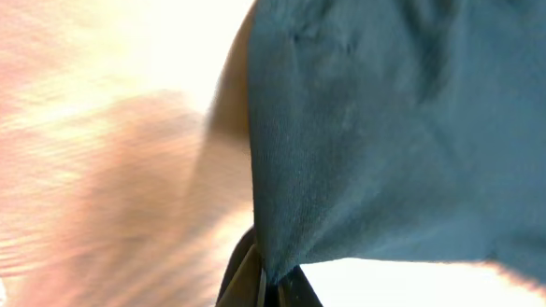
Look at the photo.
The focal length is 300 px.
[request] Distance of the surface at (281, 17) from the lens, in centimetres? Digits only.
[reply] 21.4
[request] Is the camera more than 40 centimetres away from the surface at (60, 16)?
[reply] No.
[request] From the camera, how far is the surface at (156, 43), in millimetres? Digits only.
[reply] 202
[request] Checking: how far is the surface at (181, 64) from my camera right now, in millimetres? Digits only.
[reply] 205
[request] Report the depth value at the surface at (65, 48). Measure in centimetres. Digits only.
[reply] 19.3
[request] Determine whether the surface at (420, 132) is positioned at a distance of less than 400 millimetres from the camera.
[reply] Yes.
